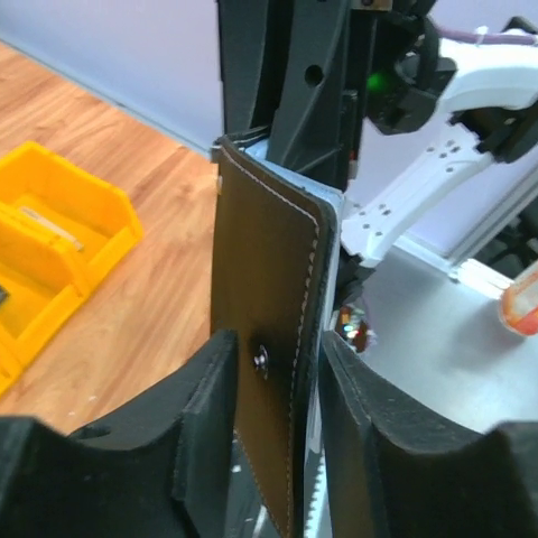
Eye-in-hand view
With a tolerance of 19 mm, is the gripper pointed at the black leather strap-tabbed card holder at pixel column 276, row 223? Answer: no
What is the remaining forward travel for the fingers to reach the black leather strap-tabbed card holder? Answer: 9 mm
